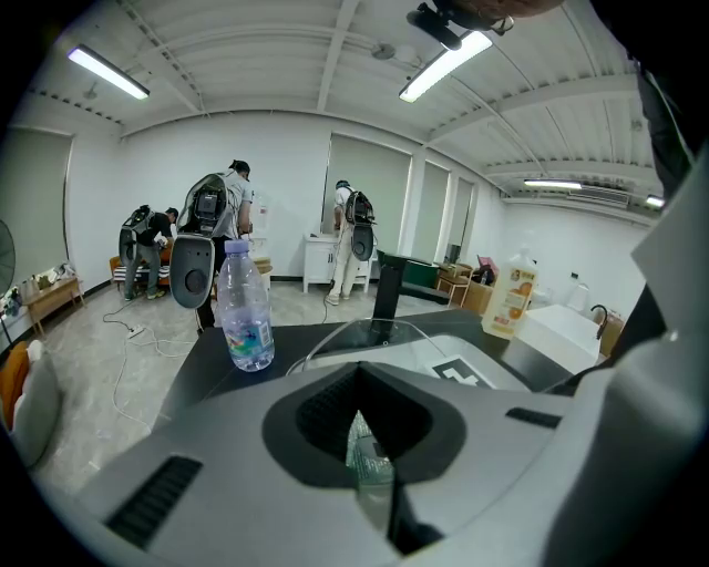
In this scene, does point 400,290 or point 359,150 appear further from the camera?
point 359,150

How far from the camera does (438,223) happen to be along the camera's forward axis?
127.32 inches

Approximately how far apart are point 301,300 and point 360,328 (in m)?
1.862

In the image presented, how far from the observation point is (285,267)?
100.34 inches

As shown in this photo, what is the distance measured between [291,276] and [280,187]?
4.581ft

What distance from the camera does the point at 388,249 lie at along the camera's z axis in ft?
10.362

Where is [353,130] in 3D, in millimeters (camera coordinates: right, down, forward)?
(-54, -2517, 2197)

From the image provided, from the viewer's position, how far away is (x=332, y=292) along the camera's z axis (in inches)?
81.57

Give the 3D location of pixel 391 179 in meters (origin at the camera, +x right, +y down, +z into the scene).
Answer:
(0.630, -1.868, 2.746)

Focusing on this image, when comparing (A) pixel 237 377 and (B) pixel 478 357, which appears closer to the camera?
(A) pixel 237 377

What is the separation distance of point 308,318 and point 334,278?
1.937 feet

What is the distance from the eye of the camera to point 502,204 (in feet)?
11.490

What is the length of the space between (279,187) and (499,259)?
567.2 centimetres

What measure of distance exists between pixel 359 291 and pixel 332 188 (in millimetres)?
1740

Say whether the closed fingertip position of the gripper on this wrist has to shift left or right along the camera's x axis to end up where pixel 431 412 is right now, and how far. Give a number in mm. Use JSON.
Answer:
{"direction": "right", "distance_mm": 20}

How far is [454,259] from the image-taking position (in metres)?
3.423

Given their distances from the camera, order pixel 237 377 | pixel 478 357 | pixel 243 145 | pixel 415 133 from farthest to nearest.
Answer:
pixel 415 133 > pixel 243 145 > pixel 478 357 > pixel 237 377

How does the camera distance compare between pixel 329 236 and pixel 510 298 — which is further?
pixel 329 236

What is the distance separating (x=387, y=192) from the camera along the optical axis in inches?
110.12

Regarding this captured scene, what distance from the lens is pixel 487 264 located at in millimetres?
2791

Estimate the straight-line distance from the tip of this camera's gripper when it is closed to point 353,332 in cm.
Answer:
26.7

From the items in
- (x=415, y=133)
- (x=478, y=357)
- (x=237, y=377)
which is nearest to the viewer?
(x=237, y=377)

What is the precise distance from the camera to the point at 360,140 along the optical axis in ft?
7.672

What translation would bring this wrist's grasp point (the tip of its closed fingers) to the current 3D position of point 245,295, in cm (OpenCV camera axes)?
(-15.5, -3.6, 8.5)

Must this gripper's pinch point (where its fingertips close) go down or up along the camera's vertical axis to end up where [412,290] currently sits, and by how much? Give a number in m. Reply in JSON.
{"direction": "up", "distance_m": 0.034}

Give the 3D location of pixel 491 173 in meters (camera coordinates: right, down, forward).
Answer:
(3.013, -2.441, 2.741)

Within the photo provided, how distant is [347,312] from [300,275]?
1.187m
